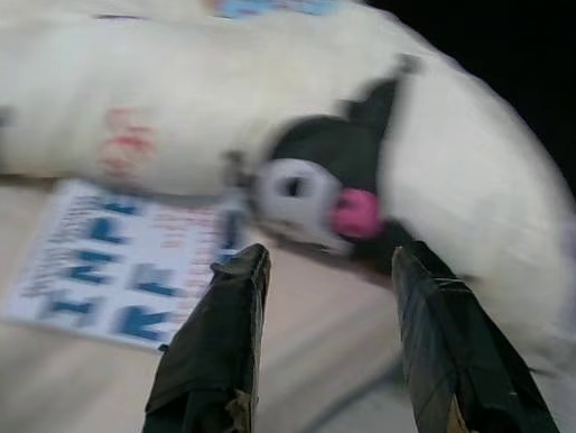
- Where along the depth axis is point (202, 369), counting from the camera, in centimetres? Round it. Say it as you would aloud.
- seven centimetres
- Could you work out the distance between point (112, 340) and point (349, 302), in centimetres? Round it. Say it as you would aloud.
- twenty centimetres
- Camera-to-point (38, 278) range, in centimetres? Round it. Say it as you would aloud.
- thirty-eight centimetres
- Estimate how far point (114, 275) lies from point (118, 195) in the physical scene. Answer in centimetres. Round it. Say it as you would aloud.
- eight centimetres
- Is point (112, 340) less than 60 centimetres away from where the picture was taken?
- yep
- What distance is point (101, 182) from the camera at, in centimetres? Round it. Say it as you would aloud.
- forty-one centimetres
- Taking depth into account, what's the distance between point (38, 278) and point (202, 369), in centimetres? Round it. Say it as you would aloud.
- thirty-seven centimetres
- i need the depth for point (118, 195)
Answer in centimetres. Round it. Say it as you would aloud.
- forty-two centimetres
